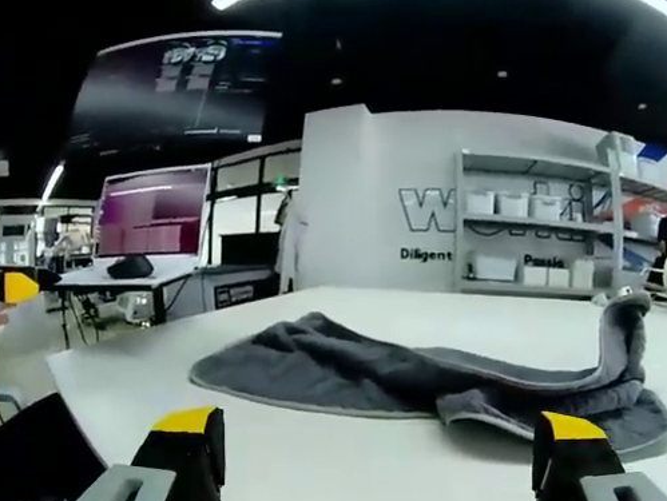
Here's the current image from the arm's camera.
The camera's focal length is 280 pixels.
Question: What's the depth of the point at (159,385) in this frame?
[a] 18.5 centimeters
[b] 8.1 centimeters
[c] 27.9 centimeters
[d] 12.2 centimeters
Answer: [c]

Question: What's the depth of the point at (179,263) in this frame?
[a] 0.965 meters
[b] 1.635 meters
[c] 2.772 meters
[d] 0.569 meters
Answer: [d]

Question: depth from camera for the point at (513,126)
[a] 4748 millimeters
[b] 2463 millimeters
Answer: [b]

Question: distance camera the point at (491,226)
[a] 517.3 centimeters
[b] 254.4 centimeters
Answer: [b]

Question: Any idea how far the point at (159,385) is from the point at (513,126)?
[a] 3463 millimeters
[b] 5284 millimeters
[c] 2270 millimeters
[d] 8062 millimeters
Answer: [a]

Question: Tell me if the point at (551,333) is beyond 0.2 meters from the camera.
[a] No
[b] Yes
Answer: [b]

